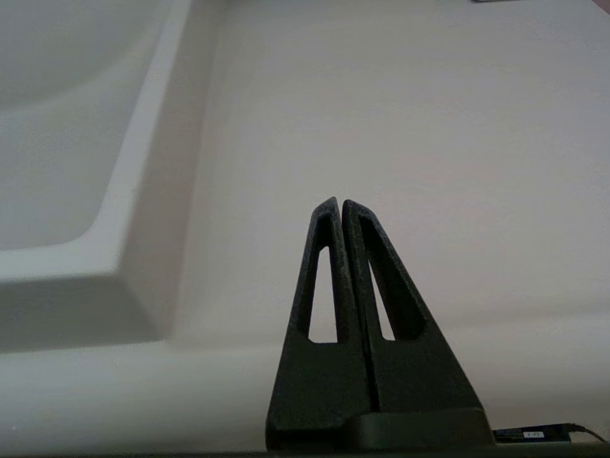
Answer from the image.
farther from camera: the point at column 152, row 185 or the point at column 83, row 250? Return JSON.
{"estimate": "point at column 152, row 185"}
Distance of the point at column 86, row 426 from the lens? [inches] Return JSON.
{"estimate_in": 6.8}
In three-dimensional space, how far apart are the counter located at column 478, row 159 and the point at column 526, row 310? [inches] Return JSON.
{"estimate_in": 4.2}
I'd like to know the distance between the point at column 500, row 109 and the point at column 83, row 250. [inches] Return JSON.
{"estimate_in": 11.0}
Under 19 inches from the camera, the counter located at column 478, row 159? Return JSON.
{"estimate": true}
how far away is the point at column 132, row 286 from the camera in this shot
[inches] Return JSON.
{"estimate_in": 6.5}
